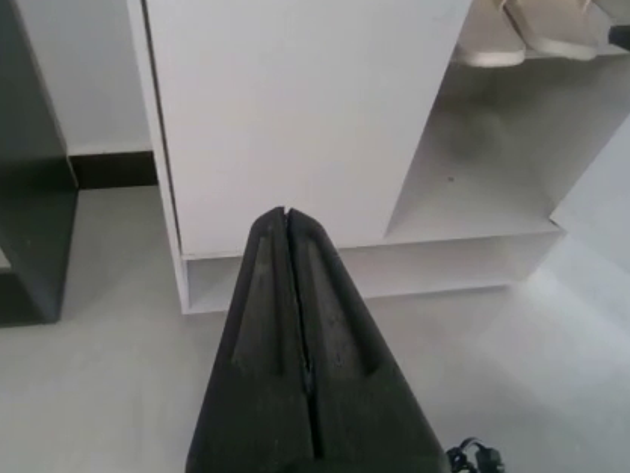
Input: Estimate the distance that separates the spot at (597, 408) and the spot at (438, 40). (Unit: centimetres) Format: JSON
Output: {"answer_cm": 54.0}
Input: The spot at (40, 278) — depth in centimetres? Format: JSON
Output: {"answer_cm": 56.2}
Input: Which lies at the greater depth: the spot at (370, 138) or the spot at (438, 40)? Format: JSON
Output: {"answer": "spot at (370, 138)"}
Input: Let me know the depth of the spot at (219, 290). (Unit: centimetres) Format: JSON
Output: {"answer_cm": 66.7}
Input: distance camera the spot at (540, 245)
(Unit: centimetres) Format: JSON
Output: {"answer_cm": 70.0}
